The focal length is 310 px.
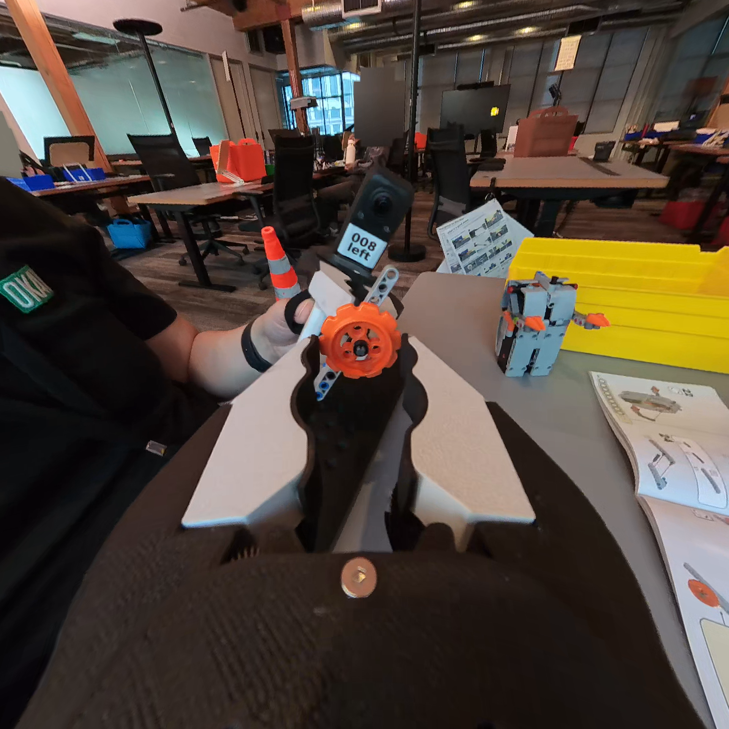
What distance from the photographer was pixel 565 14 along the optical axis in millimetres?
4984

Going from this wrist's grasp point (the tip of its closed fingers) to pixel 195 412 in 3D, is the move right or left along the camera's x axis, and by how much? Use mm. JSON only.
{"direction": "left", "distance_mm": 181}

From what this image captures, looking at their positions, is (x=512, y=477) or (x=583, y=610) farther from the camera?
(x=512, y=477)

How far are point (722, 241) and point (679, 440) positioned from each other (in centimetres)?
391.9

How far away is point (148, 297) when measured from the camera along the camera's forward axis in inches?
14.27

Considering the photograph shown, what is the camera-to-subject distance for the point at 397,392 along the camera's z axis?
366mm

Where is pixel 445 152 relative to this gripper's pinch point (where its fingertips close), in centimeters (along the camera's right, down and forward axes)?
(47.6, -122.3, 163.0)

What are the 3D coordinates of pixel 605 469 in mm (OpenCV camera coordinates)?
(225, 98, 285)

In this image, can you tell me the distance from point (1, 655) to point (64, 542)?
0.06 meters

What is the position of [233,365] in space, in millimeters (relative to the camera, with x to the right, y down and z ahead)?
(-161, 1, 375)

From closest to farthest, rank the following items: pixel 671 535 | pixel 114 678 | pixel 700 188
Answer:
pixel 114 678
pixel 671 535
pixel 700 188

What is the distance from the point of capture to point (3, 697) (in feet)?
0.60

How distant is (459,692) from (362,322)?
0.12 m

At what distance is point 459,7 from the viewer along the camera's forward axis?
4.90m

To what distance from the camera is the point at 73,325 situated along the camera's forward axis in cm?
25.7

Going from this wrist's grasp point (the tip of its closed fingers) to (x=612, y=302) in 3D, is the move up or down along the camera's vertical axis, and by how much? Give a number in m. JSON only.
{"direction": "up", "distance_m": 0.063}

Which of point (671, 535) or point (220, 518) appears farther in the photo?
point (671, 535)

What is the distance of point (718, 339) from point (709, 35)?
846.5 cm

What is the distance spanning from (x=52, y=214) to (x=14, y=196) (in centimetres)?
2.6

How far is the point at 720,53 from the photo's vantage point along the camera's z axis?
189.34 inches

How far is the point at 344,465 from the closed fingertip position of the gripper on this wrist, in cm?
16.5

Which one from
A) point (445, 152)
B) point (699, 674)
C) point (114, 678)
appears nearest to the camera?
point (114, 678)

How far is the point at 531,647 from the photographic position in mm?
43

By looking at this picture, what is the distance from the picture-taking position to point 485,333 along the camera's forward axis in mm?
492

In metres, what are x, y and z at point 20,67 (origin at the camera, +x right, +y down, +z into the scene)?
(-4.018, -3.477, 3.575)

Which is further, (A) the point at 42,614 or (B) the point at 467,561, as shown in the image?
(A) the point at 42,614

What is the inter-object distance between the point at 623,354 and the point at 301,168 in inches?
95.23
